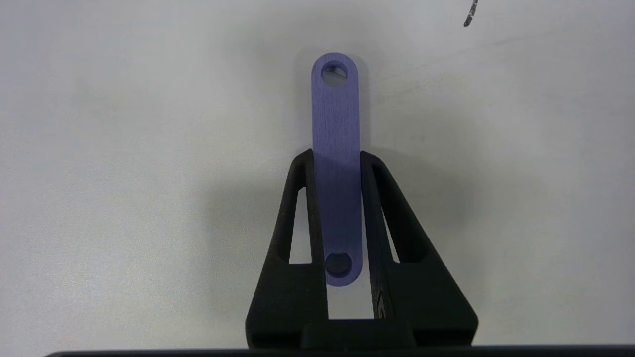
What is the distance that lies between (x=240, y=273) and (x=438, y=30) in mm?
124

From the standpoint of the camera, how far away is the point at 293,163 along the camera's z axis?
0.117 m

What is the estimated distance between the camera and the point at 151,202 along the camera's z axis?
0.125 m

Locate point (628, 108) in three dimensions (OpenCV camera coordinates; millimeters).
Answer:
(124, -27, 126)

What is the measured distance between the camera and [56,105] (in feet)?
0.417

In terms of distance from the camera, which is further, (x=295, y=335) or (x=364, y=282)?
(x=364, y=282)

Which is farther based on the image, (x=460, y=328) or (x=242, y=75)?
(x=242, y=75)

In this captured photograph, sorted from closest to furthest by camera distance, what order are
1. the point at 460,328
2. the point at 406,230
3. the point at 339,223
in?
the point at 460,328
the point at 406,230
the point at 339,223

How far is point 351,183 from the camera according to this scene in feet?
0.377

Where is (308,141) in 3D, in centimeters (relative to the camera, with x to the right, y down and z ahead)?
(-0.2, -1.4, 12.6)

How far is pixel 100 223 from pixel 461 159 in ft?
0.473

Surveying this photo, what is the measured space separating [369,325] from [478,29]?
123 mm

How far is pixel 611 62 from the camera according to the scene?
4.97 inches

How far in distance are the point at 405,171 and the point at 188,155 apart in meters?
0.086

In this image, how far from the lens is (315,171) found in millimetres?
115

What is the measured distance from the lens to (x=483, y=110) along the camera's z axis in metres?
0.126

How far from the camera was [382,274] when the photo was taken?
0.253 feet
